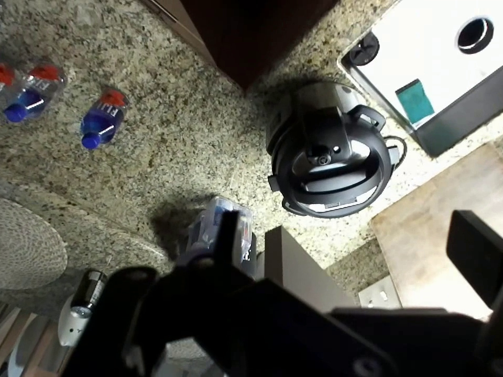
With the handle @ (362, 110) as the reference, the round woven placemat @ (20, 250) lies to the left in the picture.
For the round woven placemat @ (20, 250) to get to the pressure cooker @ (334, 158), it must be dragged across the image to the right.
The vertical direction in the picture that takes the round woven placemat @ (20, 250) to the pressure cooker @ (334, 158) is up.
the round woven placemat @ (20, 250) is the destination; in depth from the camera, the pressure cooker @ (334, 158) goes farther
In this shot, the vertical image direction of the handle @ (362, 110) with respect to the round woven placemat @ (20, 250) is up.
